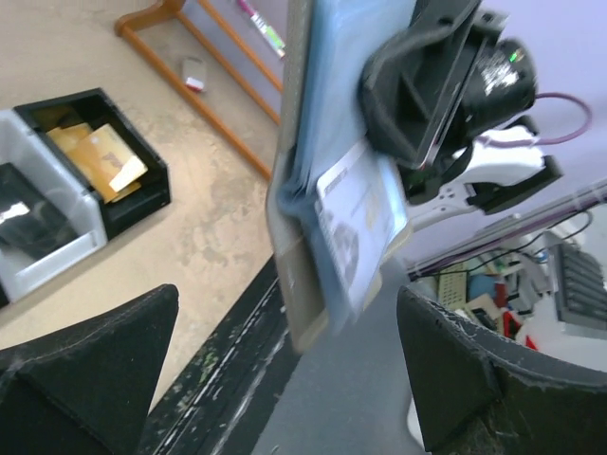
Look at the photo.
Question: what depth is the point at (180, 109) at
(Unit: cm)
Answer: 70.0 centimetres

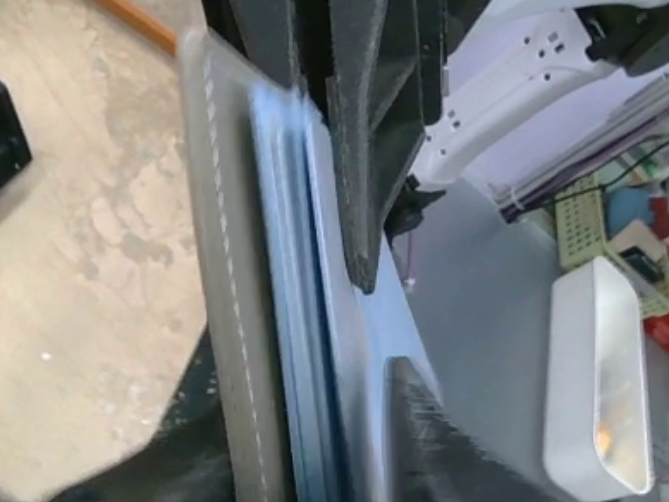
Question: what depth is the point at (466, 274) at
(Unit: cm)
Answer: 85.6 centimetres

